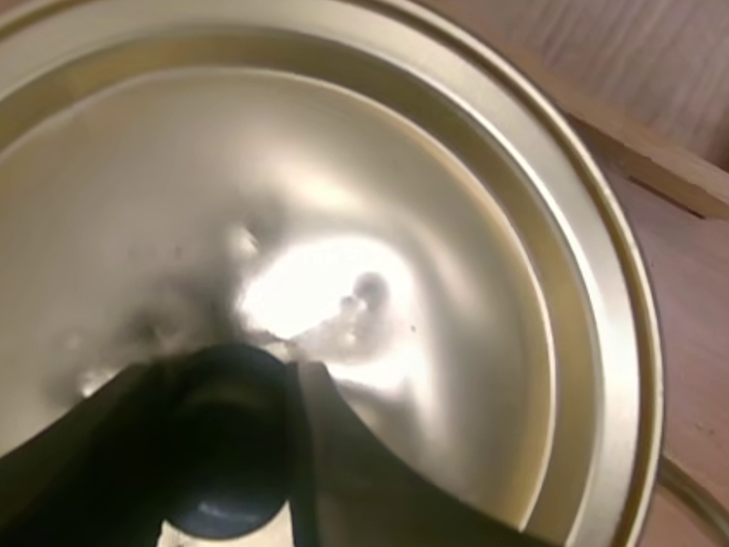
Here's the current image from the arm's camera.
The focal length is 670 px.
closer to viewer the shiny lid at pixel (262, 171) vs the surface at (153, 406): the surface at (153, 406)
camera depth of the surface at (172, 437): 11.6 cm
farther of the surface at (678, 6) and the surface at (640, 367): the surface at (678, 6)
